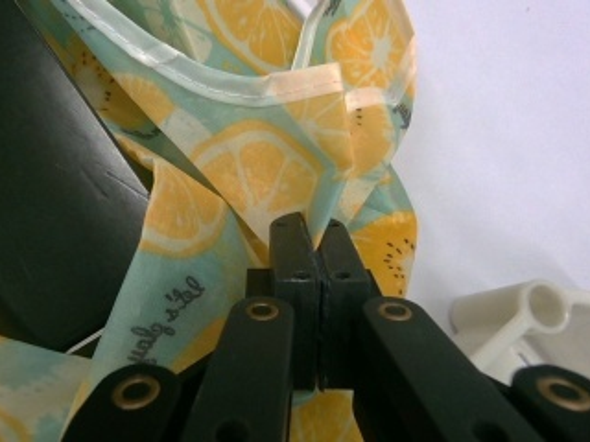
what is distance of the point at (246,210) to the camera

117 millimeters

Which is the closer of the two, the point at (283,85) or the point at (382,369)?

the point at (382,369)

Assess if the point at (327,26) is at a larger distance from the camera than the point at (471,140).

nope

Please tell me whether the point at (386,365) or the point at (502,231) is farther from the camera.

the point at (502,231)

